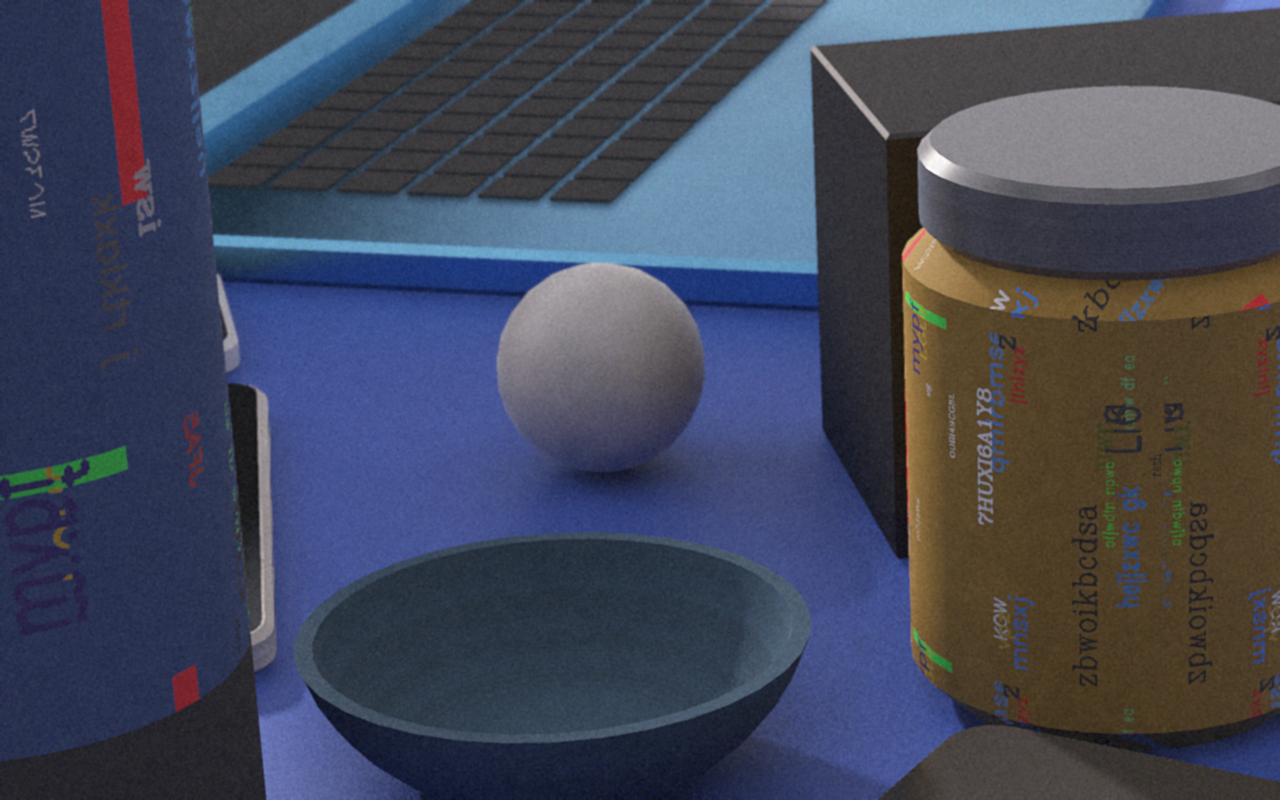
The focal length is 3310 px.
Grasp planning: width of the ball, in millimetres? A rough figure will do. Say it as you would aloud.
forty-two millimetres
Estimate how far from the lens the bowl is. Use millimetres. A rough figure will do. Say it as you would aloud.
five hundred seventy-four millimetres
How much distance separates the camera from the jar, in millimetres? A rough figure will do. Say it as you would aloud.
five hundred twenty millimetres
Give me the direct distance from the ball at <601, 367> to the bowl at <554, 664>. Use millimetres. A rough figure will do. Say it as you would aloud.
ninety-five millimetres
